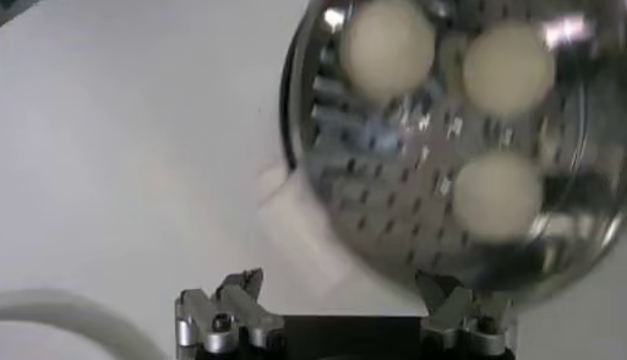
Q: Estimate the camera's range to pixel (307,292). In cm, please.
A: 49.1 cm.
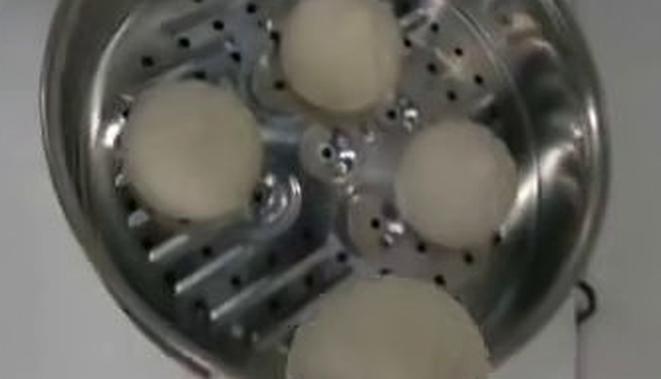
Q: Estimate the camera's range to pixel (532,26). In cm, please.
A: 42.1 cm.
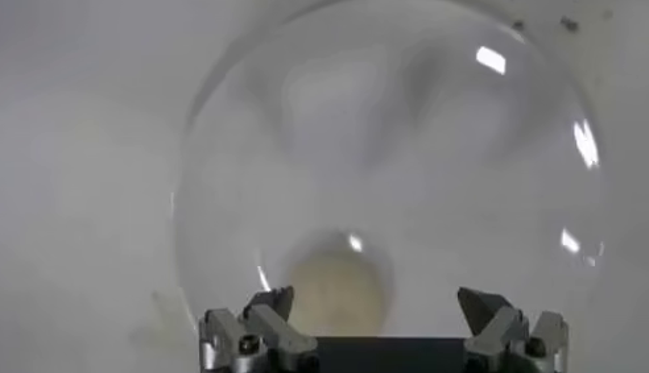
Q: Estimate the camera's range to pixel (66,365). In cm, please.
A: 33.8 cm.
